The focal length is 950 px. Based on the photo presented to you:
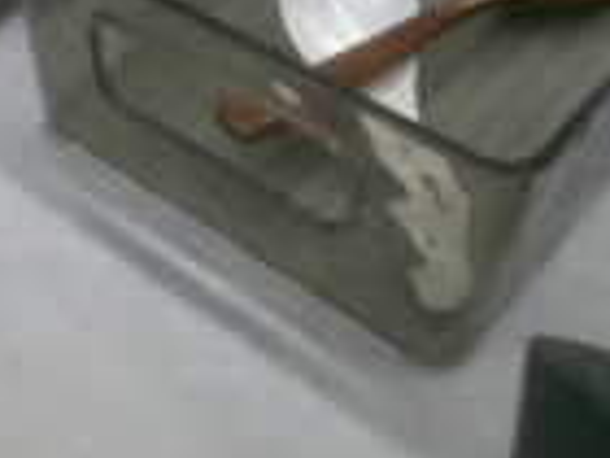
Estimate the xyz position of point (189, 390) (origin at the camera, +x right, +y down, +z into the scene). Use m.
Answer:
(-0.030, 0.042, 0.243)

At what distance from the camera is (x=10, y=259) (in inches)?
10.45

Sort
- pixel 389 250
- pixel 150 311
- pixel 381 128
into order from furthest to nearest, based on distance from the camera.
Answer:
pixel 150 311 > pixel 389 250 > pixel 381 128

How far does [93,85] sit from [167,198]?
0.04 meters

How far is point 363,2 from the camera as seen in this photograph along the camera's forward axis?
1.028ft

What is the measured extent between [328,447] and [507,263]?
61mm

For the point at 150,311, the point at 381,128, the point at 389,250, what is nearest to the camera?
the point at 381,128

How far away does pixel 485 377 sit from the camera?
0.25m

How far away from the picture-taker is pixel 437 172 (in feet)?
0.66

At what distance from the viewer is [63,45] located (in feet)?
0.86

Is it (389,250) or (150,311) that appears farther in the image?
(150,311)

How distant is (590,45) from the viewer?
0.33 meters

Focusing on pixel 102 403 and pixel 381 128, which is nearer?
pixel 381 128

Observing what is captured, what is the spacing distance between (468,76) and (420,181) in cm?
12.3

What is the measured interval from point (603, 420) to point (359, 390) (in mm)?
163

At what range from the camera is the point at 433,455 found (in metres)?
0.24

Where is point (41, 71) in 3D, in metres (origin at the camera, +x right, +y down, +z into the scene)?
(-0.078, -0.046, 0.276)

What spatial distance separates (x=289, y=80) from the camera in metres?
0.21

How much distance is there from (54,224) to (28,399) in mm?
59

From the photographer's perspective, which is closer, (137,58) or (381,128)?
(381,128)

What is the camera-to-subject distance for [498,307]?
25.0 centimetres

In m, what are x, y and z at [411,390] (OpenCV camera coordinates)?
(0.027, 0.042, 0.248)

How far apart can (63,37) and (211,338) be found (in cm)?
9.2
